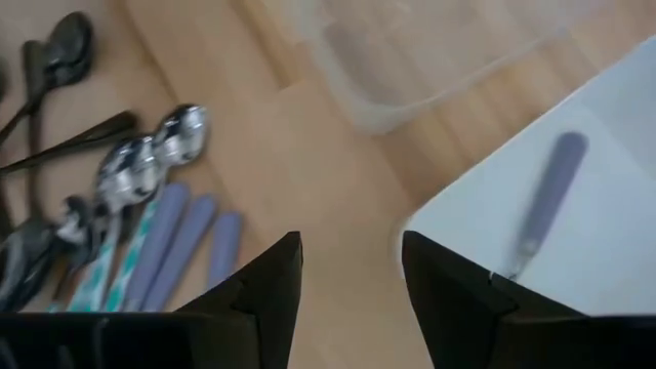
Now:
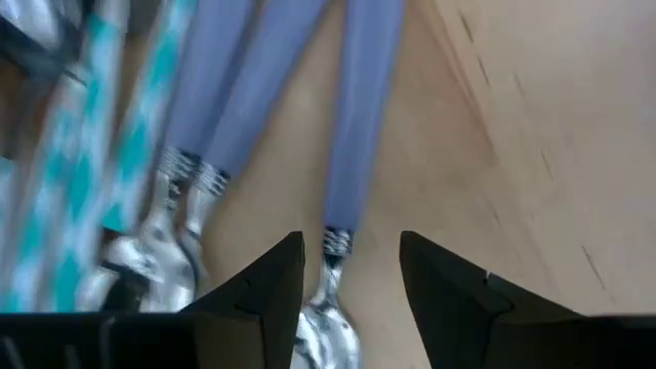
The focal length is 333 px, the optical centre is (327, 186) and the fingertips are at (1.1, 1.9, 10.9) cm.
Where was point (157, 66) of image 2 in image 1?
[130, 259]
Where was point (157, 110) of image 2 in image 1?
[127, 279]
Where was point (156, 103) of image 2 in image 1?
[127, 276]
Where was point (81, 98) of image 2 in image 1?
[93, 275]
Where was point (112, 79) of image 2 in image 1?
[108, 265]
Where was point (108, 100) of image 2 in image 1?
[105, 275]
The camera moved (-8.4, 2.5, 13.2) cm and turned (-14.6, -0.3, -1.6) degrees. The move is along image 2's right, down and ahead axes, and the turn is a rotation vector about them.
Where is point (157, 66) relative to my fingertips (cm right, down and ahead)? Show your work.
Match in image 1: (130, 259)
Lens distortion: small
With the camera's turn undone = (130, 259) rotated by (14.6, 0.3, 1.6) degrees = (136, 168)
Parallax in y = 168 - 66 = 102 px
Pixels from centre = 168 - 186 = -18 px
Depth = (focal length * move down - pixels from centre * move ahead) / parallax = (333 * 2.5 - (-18) * 13.2) / 102 = (832.5 - (-237.6)) / 102 = 1070.1 / 102 = 10.5 cm
Right of the camera = (x - centre x) * depth / focal length = (157 - 327) * 10.5 / 333 = -5.4 cm
Down from the camera = (y - centre y) * depth / focal length = (66 - 186) * 10.5 / 333 = -3.8 cm
From the fingertips = (right, down, depth) - fingertips = (-5.4, -3.8, 10.5) - (1.1, 1.9, 10.9) = (-6.5, -5.7, -0.4) cm
Would the fingertips close on that exact spot? no
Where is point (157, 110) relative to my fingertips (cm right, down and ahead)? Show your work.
Match in image 1: (127, 279)
Lens distortion: small
With the camera's turn undone = (127, 279) rotated by (14.6, 0.3, 1.6) degrees = (135, 186)
Parallax in y = 186 - 110 = 76 px
Pixels from centre = 186 - 186 = 0 px
Depth = (focal length * move down - pixels from centre * move ahead) / parallax = (333 * 2.5 - 0 * 13.2) / 76 = (832.5 - 0) / 76 = 832.5 / 76 = 11.0 cm
Right of the camera = (x - centre x) * depth / focal length = (157 - 327) * 11.0 / 333 = -5.6 cm
Down from the camera = (y - centre y) * depth / focal length = (110 - 186) * 11.0 / 333 = -2.5 cm
From the fingertips = (right, down, depth) - fingertips = (-5.6, -2.5, 11.0) - (1.1, 1.9, 10.9) = (-6.7, -4.4, 0.1) cm
Would the fingertips close on that exact spot? no
